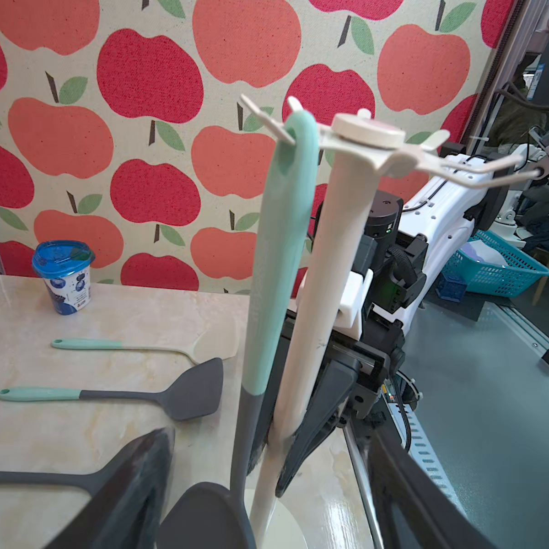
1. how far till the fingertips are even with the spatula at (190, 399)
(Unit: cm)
25.6 cm or so.
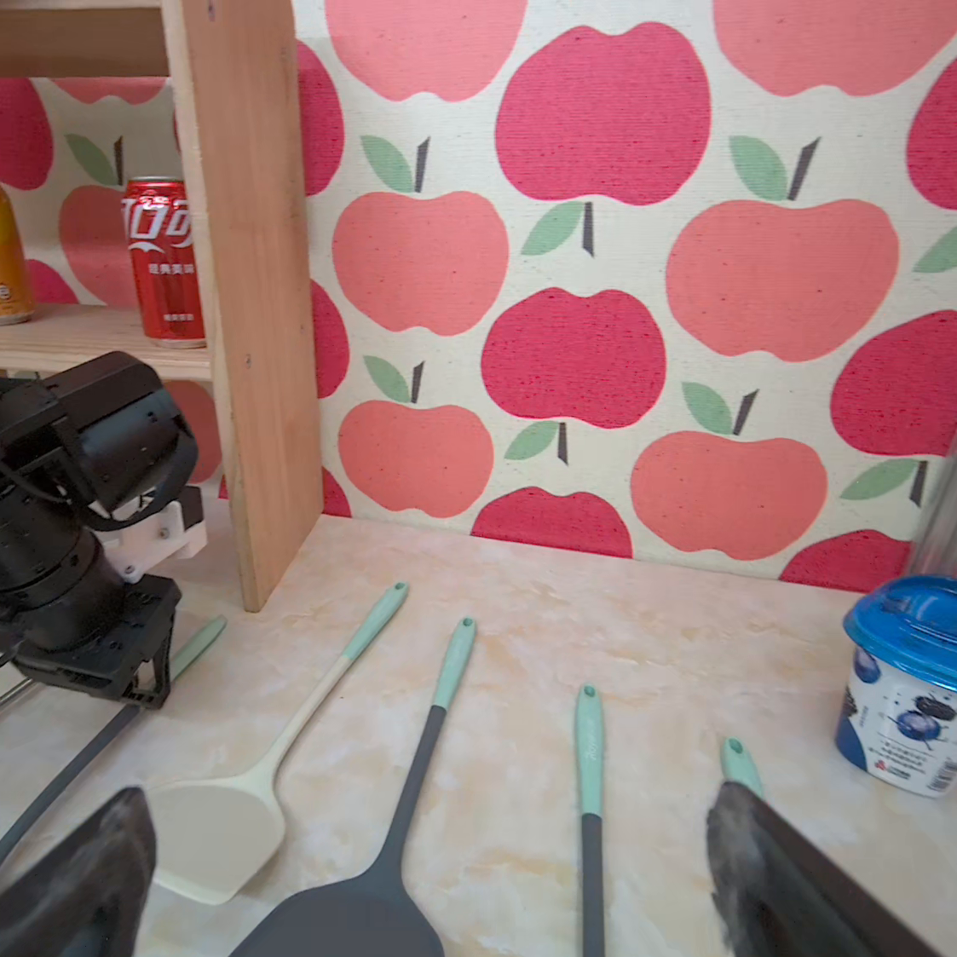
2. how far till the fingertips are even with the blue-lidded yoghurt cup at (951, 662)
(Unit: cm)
19.8 cm or so.
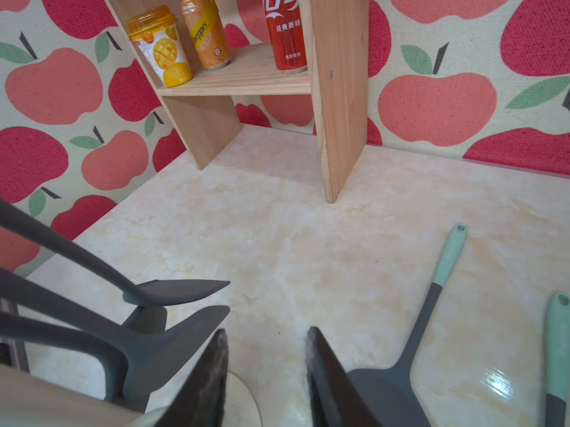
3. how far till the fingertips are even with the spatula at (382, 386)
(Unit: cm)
9.0 cm or so.
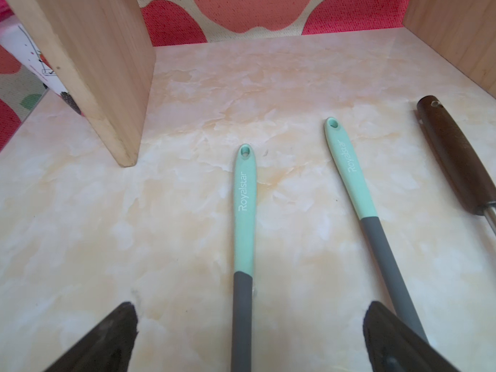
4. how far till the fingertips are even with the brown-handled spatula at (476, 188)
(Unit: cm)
8.7 cm or so.
